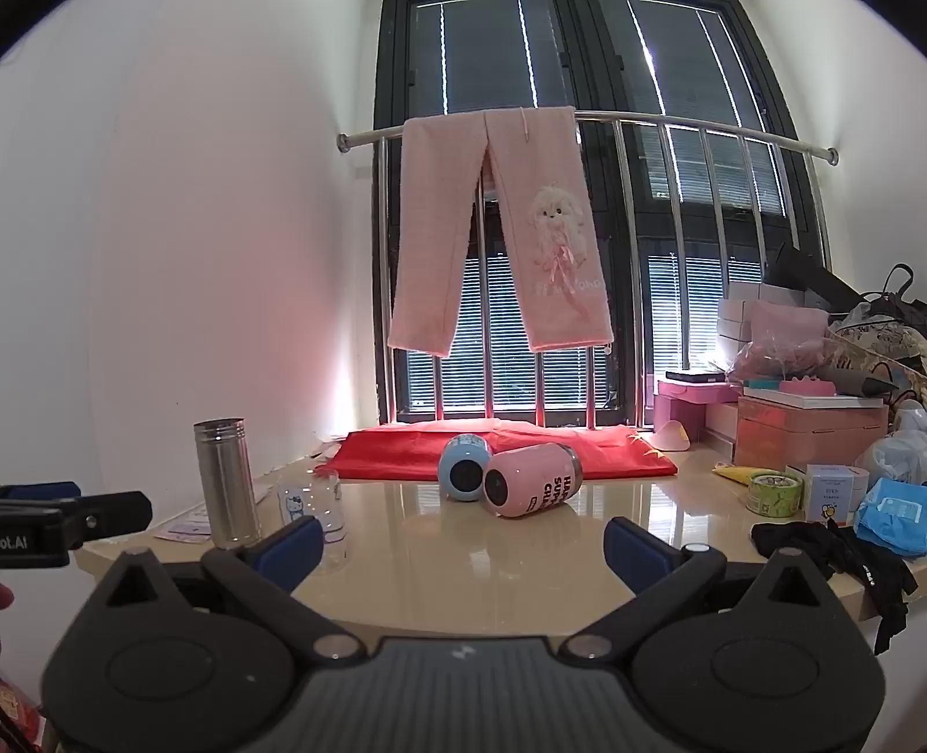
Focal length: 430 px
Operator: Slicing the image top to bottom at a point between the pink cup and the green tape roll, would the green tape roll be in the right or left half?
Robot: right
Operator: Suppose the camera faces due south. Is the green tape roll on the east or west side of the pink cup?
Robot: west
